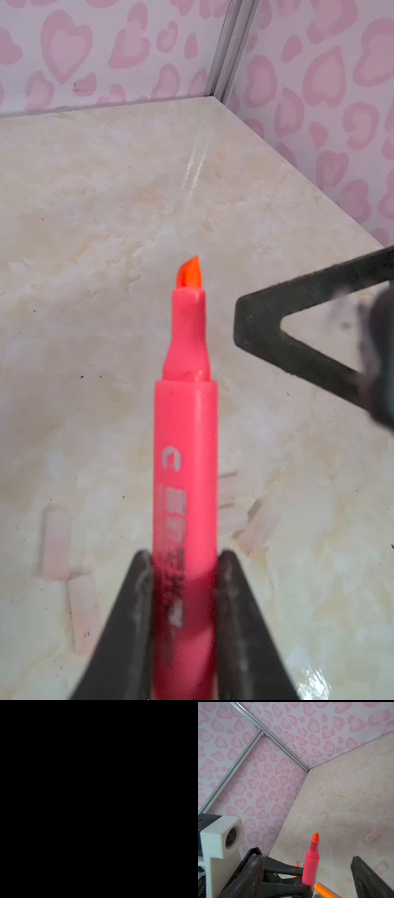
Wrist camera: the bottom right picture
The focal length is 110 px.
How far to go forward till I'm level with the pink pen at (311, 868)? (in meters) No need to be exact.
0.01 meters
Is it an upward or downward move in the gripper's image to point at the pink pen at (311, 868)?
down
